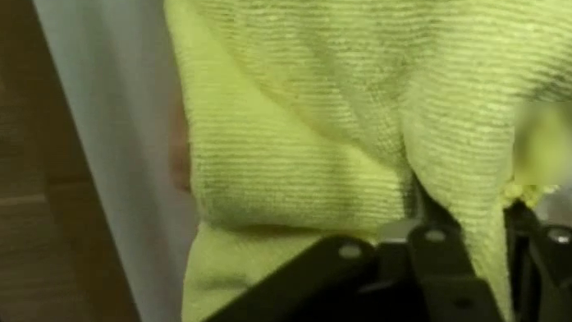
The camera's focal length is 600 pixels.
The distance of the surface at column 123, row 65 from the surface at column 353, row 71 is about 15 cm.
The camera's distance to the surface at column 508, row 25 comes out to 12 cm.
The depth at the surface at column 356, row 245 is 12 cm.
The real-world distance between the surface at column 488, row 260 and the surface at column 356, row 245 is approximately 3 cm.
The distance from the camera to the surface at column 488, row 260 is 13 cm.
